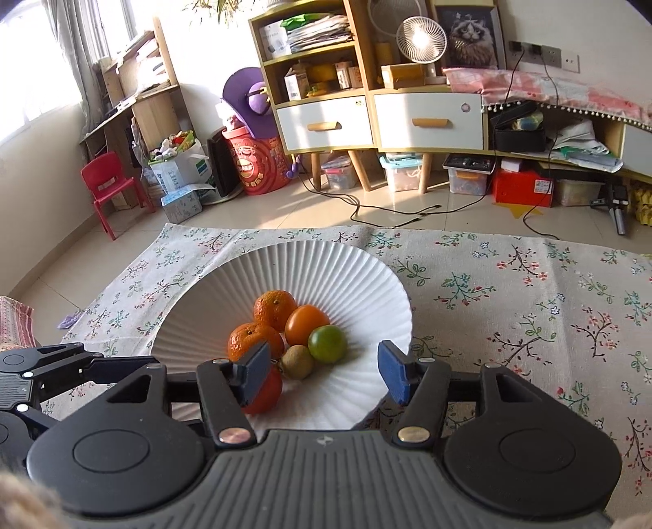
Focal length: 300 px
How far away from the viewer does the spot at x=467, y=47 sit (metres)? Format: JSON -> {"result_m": 0.785}
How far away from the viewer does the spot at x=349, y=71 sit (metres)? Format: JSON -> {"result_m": 0.946}
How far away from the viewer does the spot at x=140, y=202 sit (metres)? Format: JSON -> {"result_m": 1.759}
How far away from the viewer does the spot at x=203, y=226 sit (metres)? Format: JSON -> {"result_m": 1.275}
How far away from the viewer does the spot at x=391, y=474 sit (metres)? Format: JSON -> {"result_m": 0.043}
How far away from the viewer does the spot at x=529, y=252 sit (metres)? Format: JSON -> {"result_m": 0.258}
